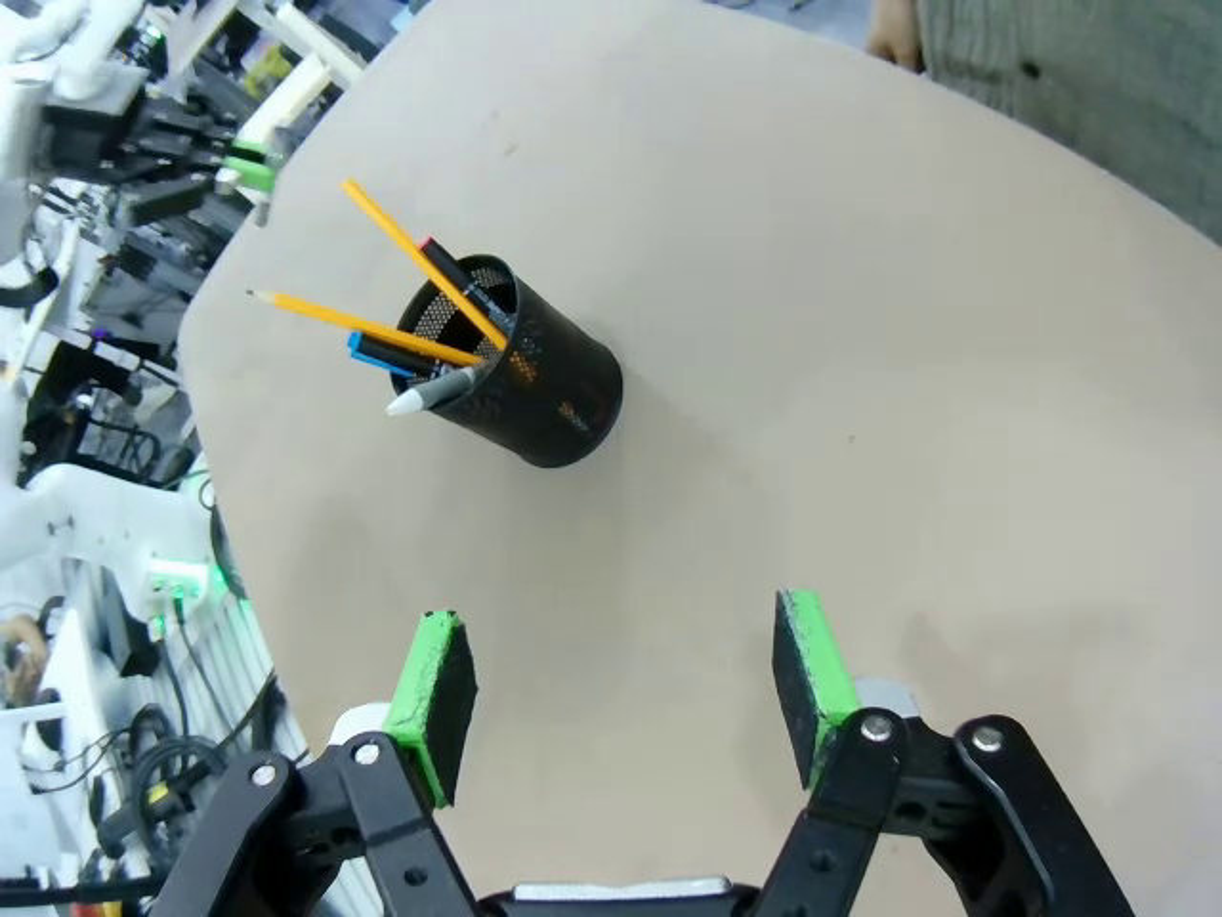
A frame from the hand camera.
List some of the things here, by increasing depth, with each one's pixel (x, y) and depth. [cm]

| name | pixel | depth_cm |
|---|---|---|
| gray marker | [451, 384] | 30.1 |
| black pen | [443, 262] | 31.4 |
| yellow pencil | [428, 348] | 33.3 |
| black mesh pencil cup | [554, 392] | 33.5 |

